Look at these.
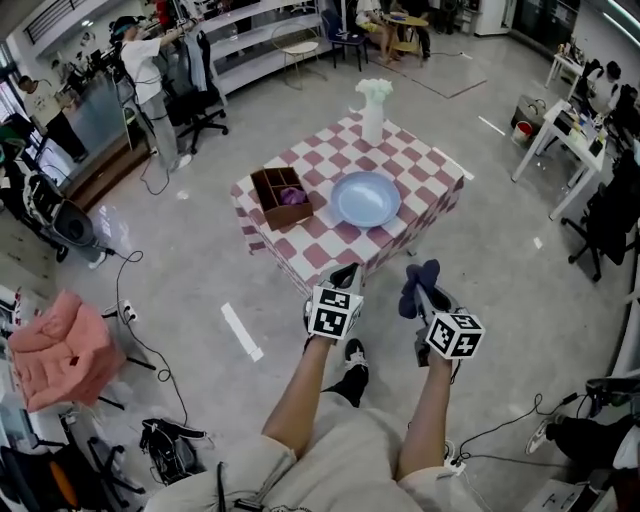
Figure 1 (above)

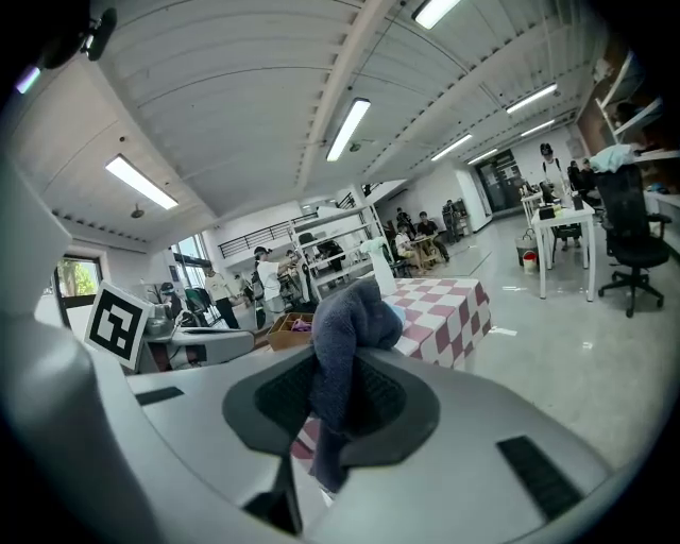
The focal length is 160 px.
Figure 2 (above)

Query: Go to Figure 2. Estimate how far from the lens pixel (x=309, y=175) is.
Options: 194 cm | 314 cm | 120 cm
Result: 314 cm
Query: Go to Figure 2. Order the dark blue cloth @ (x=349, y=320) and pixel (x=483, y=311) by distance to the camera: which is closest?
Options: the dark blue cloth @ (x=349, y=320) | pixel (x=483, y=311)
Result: the dark blue cloth @ (x=349, y=320)
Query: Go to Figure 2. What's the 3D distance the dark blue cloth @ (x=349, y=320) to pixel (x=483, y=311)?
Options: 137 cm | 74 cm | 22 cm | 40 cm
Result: 74 cm
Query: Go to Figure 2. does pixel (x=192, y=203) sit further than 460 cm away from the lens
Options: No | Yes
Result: No
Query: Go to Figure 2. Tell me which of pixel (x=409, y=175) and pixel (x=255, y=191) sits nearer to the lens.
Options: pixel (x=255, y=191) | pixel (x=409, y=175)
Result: pixel (x=255, y=191)
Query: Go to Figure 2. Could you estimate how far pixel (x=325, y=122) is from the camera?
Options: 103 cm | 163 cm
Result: 163 cm
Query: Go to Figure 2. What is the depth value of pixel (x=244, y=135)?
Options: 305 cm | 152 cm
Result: 152 cm
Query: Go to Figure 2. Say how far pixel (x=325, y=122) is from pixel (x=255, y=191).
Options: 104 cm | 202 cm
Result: 202 cm
